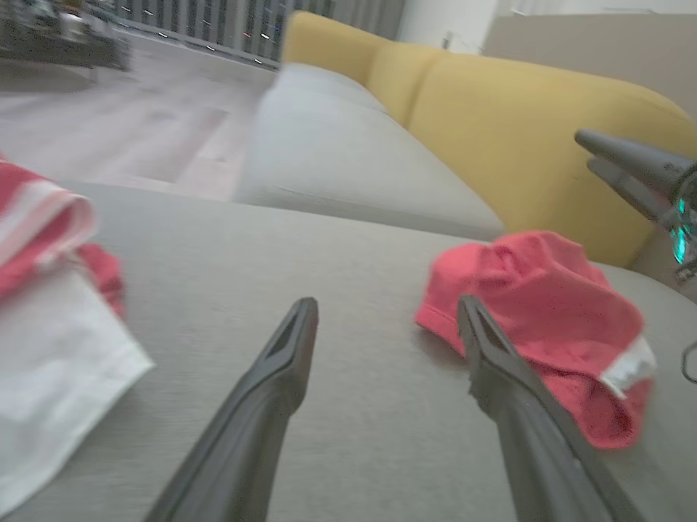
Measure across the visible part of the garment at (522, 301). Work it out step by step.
Physical span ≈ 20.9 cm
Edges: (449, 251), (649, 388)
Apparent span = sqrt((649 - 449)^2 + (388 - 251)^2) = 242 px
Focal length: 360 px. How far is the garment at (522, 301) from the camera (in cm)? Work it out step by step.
Distance = focal length * physical span / apparent span = 360 * 20.9 / 242 = 31.1 cm
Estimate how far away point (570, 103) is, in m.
0.746
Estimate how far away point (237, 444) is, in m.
0.063
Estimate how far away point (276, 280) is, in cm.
30.8
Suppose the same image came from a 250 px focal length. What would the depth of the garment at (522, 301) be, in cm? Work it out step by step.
Distance = focal length * physical span / apparent span = 250 * 20.9 / 242 = 21.6 cm
